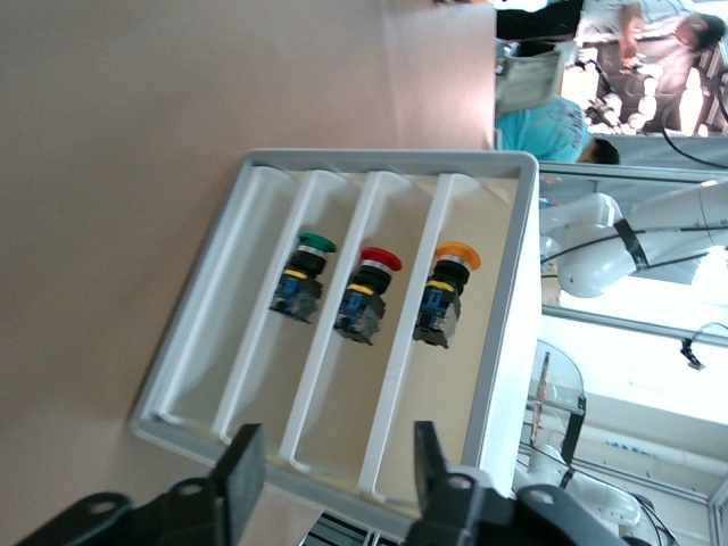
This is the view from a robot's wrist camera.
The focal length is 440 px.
Q1. Tell me how far into the scene pixel [323, 489] sits, measured from the camera. Answer in a sentence.
A1. It's roughly 29.8 cm from the lens.

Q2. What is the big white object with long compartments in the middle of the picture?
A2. A divided tray

Q3. Distance from camera to pixel [172, 387] minus distance to the point at [501, 307]: what is it? Answer in a sentence.
A3. My estimate is 9.0 cm.

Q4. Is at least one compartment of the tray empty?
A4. Yes, the leftmost one

Q5. How far is pixel [274, 334] from me, looking through this camera? Answer in a sentence.
A5. The depth is 39.2 cm.

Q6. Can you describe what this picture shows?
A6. A robot gripper is over a white divided tray holding three push buttons with green, red and orange caps, with people and white robot arms in the background.

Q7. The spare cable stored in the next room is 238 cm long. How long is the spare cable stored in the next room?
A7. 238 cm

